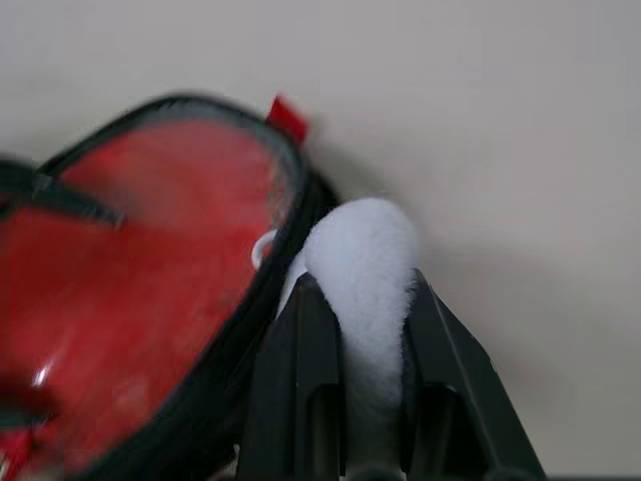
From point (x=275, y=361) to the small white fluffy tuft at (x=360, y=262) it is 22 millimetres.
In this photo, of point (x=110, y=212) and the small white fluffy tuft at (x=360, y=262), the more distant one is point (x=110, y=212).
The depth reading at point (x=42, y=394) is 149 millimetres.
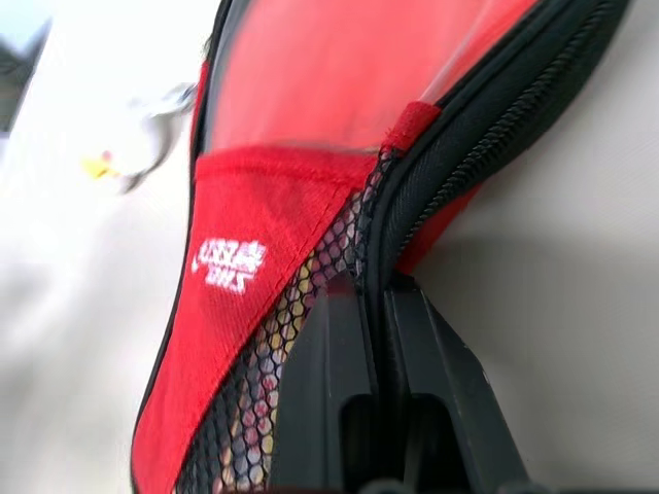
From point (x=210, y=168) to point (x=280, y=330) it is 71 millimetres.
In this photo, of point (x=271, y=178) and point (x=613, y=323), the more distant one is point (x=271, y=178).
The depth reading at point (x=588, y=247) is 96 millimetres.
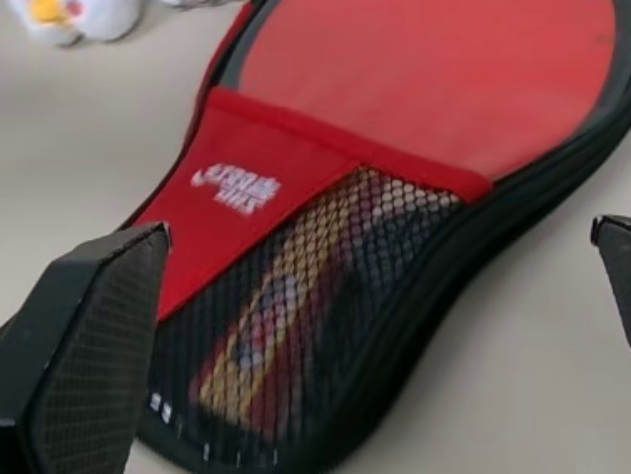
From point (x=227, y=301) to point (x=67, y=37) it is 200 millimetres.
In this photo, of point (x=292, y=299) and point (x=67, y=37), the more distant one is point (x=67, y=37).
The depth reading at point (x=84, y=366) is 71 millimetres.
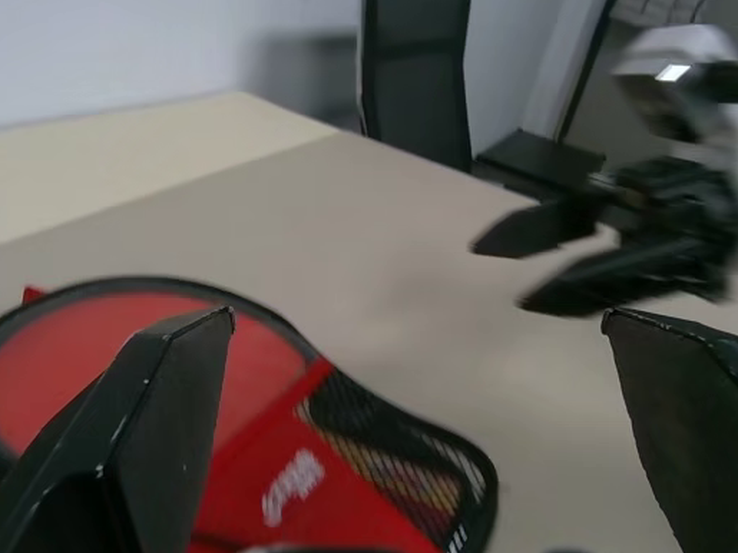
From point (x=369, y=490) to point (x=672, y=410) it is 198 millimetres.
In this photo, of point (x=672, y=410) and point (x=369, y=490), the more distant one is point (x=369, y=490).
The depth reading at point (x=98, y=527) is 60 millimetres.
